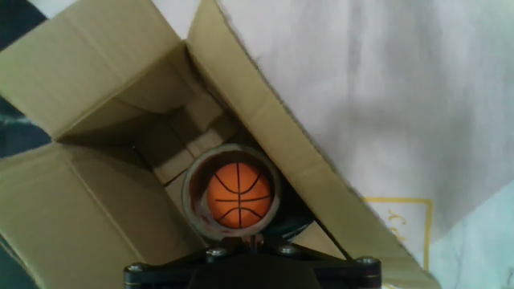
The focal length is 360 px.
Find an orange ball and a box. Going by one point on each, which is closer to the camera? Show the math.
Orange ball: pixel (239, 197), depth ≈ 30.9 cm
Box: pixel (132, 93), depth ≈ 25.1 cm
Comparison: 25.1 < 30.9
Closer to the camera: box
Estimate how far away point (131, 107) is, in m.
0.273
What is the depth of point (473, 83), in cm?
37.1
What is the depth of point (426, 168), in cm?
36.7
